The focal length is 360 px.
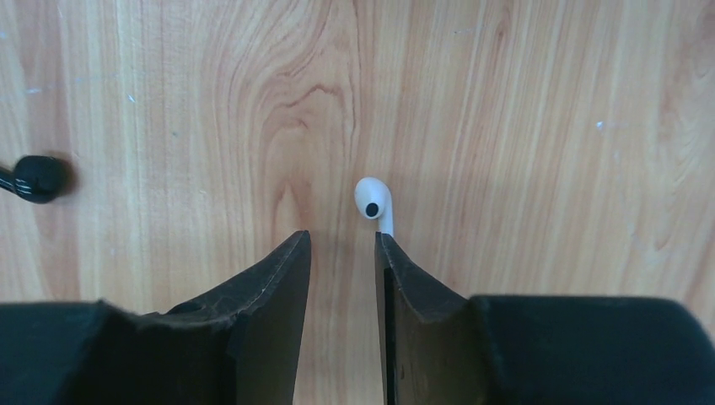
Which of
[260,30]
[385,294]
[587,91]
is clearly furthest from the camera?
[587,91]

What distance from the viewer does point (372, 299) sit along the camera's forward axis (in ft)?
0.57

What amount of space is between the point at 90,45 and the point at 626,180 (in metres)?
0.24

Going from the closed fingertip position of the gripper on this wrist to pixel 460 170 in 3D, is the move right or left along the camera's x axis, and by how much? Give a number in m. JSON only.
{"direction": "right", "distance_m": 0.055}

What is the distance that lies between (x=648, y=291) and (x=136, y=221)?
0.26 metres

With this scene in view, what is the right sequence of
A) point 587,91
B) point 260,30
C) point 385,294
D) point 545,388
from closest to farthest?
point 545,388
point 385,294
point 260,30
point 587,91

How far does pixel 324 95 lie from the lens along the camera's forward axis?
14.9cm

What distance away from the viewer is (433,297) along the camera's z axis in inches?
3.21

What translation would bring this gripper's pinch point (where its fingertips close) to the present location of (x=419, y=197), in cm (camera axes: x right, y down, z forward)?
(3.6, -1.9, 1.6)

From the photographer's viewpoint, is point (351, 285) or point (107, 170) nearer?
point (107, 170)

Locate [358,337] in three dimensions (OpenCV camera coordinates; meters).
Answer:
(0.002, 0.068, 0.178)

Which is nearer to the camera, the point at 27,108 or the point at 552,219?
the point at 27,108

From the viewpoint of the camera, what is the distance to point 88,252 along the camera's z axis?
0.490 feet

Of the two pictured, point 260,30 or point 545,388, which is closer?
point 545,388

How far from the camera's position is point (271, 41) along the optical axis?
0.14m

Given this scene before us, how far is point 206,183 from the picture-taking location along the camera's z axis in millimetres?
150

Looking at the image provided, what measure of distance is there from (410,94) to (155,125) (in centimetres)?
10.4

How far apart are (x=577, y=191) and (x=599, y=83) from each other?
0.167 ft

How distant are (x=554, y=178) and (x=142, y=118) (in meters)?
0.18

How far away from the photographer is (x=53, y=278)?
0.15 meters

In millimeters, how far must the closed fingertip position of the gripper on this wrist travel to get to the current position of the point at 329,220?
16

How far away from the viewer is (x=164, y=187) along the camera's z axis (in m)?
0.15

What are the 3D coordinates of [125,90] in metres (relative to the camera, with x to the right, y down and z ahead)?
(-0.088, -0.042, 0.138)

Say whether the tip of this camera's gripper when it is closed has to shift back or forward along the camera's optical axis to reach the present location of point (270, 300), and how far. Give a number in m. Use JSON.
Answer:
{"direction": "back", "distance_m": 0.066}

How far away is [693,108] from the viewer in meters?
0.18

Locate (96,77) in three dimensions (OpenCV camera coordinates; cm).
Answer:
(-9.7, -4.7, 13.5)
